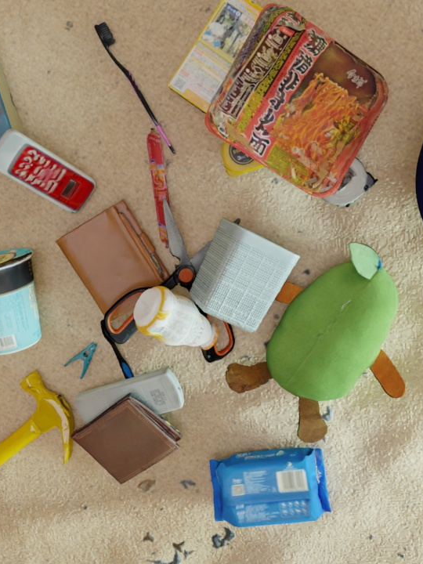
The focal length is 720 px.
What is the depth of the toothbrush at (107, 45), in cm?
91.5
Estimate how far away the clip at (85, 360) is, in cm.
98.6
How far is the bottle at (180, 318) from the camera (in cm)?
89.4
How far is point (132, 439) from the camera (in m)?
0.952
